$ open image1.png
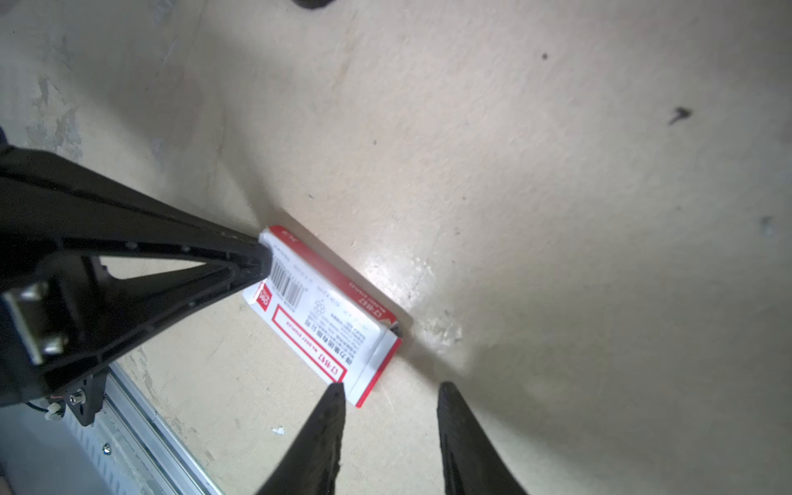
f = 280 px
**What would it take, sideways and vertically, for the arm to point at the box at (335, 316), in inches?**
Left by 1 inch, up by 0 inches

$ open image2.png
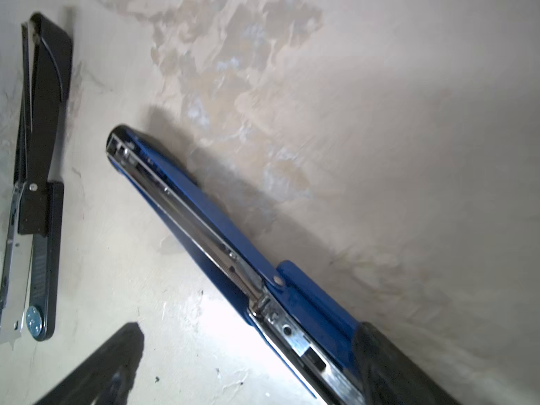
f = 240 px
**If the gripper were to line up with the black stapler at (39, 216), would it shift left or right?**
Left

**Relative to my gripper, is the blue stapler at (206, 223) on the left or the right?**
Left

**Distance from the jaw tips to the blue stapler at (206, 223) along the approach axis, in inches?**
2 inches

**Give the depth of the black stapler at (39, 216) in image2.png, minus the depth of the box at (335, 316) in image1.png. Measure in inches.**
4 inches

